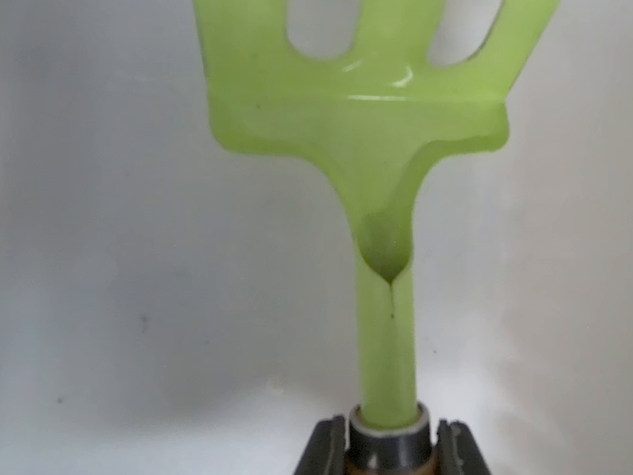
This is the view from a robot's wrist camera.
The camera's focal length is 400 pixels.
[request] Depth of point x=89, y=319 from the viewer? No need to be exact. Spell it out.
[reply] eleven centimetres
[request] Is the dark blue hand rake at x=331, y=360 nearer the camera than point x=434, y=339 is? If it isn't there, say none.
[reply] none
[request] Is there a hand rake in this image?
[reply] yes
